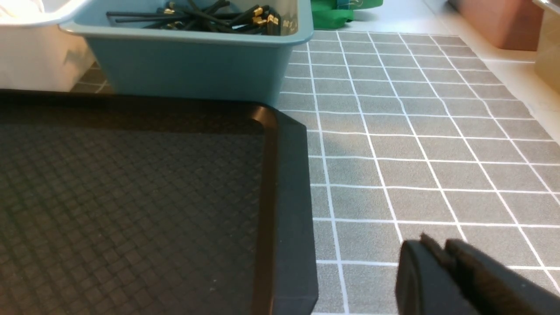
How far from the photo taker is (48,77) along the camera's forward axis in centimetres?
43.3

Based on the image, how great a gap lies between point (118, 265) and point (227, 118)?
7.76 inches

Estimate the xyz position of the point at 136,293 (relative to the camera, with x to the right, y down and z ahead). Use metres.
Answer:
(-0.094, 0.080, 0.249)

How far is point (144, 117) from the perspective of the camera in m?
0.414

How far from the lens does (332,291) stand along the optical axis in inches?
10.40

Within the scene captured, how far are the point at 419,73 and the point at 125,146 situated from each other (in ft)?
1.301

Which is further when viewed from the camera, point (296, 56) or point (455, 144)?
point (296, 56)

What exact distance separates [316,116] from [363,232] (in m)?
0.177

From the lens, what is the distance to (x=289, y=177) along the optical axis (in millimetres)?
303

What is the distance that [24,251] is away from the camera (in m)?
0.270

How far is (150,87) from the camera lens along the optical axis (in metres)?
0.425

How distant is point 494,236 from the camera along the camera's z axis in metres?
0.313

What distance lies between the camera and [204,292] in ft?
0.832

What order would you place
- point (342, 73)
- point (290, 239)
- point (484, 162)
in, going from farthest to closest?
point (342, 73) > point (484, 162) > point (290, 239)

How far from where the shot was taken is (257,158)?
1.210 ft

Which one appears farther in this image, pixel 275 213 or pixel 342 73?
pixel 342 73

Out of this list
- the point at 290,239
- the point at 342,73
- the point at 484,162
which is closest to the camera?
the point at 290,239

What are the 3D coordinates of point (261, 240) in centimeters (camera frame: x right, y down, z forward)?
(-1.9, 5.5, 28.8)

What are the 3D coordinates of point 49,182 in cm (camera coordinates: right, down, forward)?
(-19.6, 1.4, 32.8)

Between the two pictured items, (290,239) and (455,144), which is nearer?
(290,239)

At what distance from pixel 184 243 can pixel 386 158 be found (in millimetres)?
210

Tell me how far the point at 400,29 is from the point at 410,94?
25.3 cm

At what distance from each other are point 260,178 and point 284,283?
0.446 ft
